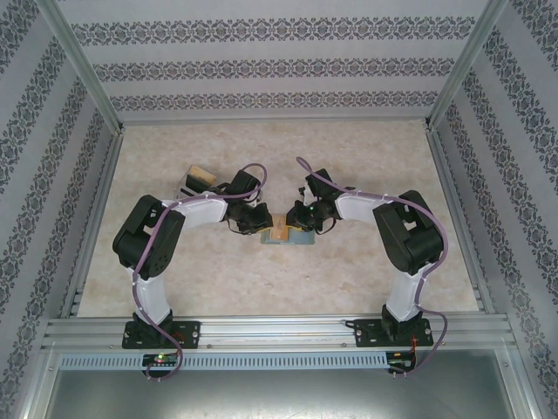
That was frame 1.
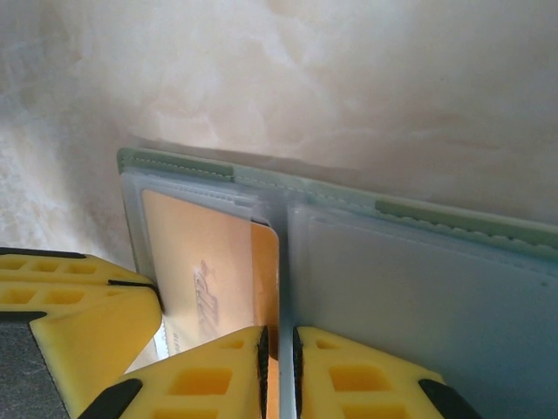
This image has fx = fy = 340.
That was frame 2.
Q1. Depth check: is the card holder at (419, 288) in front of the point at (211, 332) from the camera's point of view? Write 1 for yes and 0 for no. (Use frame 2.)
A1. 1

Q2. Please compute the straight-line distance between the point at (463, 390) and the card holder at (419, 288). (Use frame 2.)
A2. 0.9 inches

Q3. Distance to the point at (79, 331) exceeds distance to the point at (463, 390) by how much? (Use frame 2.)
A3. 1.1 inches

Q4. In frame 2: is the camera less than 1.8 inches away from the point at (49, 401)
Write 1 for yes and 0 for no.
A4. 0

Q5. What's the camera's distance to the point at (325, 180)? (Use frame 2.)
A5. 3.2 inches

